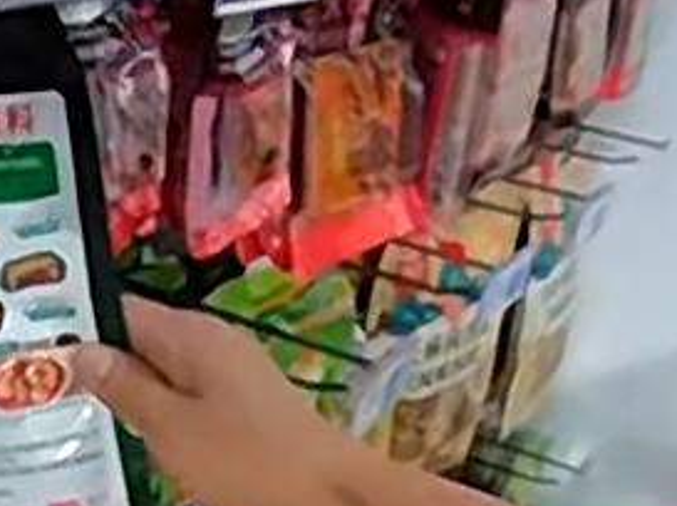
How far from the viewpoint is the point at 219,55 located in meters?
0.773

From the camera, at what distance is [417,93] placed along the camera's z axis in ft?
3.351

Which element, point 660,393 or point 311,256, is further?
point 660,393

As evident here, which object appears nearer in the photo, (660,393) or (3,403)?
(3,403)

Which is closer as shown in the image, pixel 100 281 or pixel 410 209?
pixel 100 281

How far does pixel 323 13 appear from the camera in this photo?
0.910m

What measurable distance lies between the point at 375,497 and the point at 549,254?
1156mm

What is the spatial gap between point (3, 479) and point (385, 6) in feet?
1.747

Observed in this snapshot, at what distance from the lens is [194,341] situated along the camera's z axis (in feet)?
1.665

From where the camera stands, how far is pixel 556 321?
1.703m

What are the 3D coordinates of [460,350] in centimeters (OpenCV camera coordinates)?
(12.2, 9.9, 145.4)

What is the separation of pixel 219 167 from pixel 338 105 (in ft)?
0.541

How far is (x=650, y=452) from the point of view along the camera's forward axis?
5.825 feet

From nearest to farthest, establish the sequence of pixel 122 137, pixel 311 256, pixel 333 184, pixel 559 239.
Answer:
pixel 122 137 → pixel 333 184 → pixel 311 256 → pixel 559 239

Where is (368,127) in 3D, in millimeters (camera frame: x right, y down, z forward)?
(20, -86, 977)

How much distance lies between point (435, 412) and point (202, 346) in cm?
100.2

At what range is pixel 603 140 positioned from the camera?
1.621 meters

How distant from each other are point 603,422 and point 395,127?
2.841 ft

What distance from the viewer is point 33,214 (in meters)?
0.504

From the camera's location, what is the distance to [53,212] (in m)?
0.506

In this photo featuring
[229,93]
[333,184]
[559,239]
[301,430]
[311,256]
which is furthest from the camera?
[559,239]

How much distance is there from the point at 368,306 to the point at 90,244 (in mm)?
830

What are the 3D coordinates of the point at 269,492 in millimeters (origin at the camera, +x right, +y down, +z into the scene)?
(-24, 82, 485)
